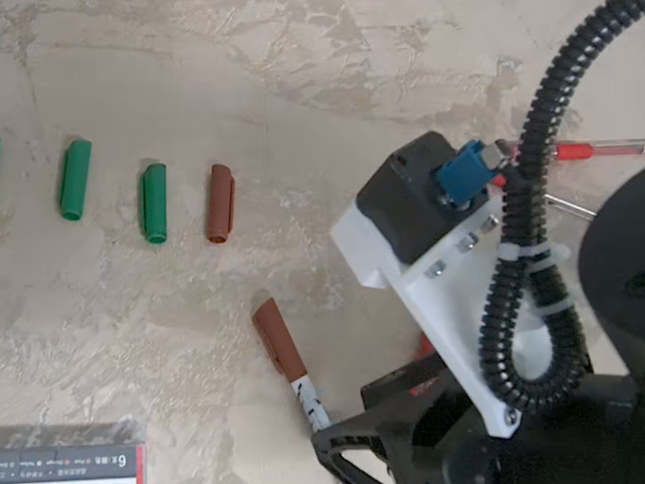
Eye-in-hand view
What's the camera depth reading for the loose caps at x=72, y=179, in centimeters? Answer in JSON.
=> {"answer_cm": 30.9}
Distance between the surface at x=568, y=470 and the loose caps at x=72, y=179 please
Answer in centimeters. Answer in JSON.
=> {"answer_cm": 25.6}
More than 56 cm between the camera and the surface at x=227, y=354? Answer in JSON.
=> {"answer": false}
As seen in the photo, which lies farther from the camera: the surface at x=564, y=322 or the surface at x=218, y=107? Answer in JSON.
=> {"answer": "surface at x=218, y=107"}
does the camera sit more than 30 cm from the surface at x=568, y=470
Answer in JSON.
=> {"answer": false}
How far is the surface at x=242, y=210 from where the picture was taken, in centimeters? Answer in JSON.
=> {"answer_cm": 34.4}
Where along the depth axis is the surface at x=84, y=165, counting from the camera, in centimeters? Answer in JSON.
=> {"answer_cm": 31.4}
depth from camera for the surface at x=141, y=127
Answer in centimeters. Answer in JSON.
=> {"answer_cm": 34.3}
